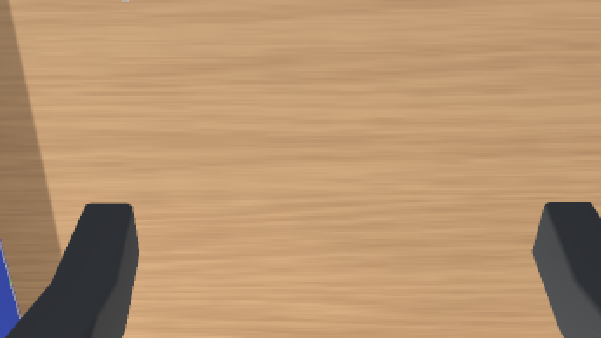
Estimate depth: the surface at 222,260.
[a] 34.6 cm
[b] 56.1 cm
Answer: a
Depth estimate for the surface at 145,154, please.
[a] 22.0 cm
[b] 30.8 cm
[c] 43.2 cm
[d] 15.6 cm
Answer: b
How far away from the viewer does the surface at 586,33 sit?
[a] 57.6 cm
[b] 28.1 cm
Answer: b
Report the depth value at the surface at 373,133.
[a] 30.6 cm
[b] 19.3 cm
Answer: a
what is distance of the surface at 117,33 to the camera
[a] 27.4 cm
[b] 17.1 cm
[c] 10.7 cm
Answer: a
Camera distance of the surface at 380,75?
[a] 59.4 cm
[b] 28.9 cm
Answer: b
